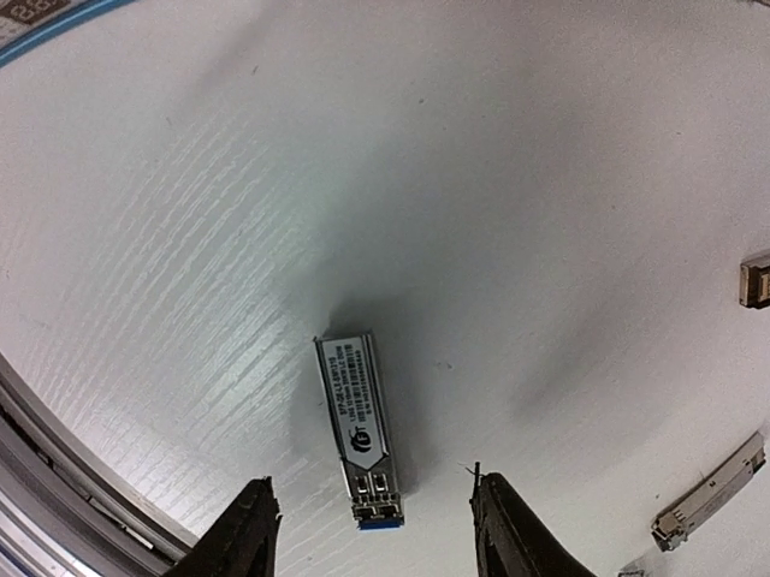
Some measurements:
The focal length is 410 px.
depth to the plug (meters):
0.10
